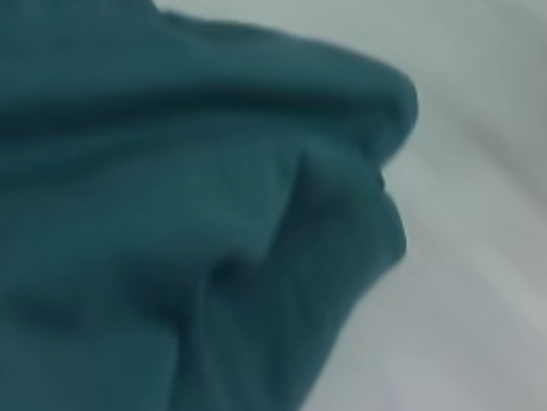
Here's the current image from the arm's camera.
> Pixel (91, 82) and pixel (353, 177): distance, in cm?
9.3cm
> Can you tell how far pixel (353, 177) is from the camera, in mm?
372mm
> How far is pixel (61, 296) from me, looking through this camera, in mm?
276mm
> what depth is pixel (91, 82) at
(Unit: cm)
31.3cm
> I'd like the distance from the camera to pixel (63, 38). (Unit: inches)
12.9in
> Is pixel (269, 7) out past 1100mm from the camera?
no
